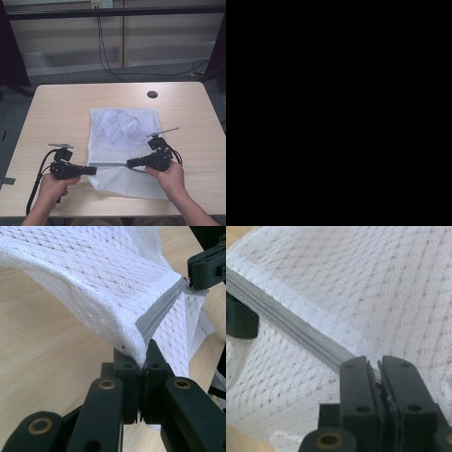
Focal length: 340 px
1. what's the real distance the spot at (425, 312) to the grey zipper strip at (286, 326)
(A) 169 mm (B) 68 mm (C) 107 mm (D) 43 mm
B
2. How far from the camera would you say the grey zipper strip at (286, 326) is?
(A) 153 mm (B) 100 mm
A
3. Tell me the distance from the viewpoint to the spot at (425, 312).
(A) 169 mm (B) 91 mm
A
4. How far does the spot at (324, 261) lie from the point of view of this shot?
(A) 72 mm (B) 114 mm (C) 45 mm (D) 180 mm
D
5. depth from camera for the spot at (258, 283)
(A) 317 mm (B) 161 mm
B
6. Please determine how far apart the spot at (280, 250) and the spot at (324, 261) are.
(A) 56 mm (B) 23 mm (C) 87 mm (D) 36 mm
B
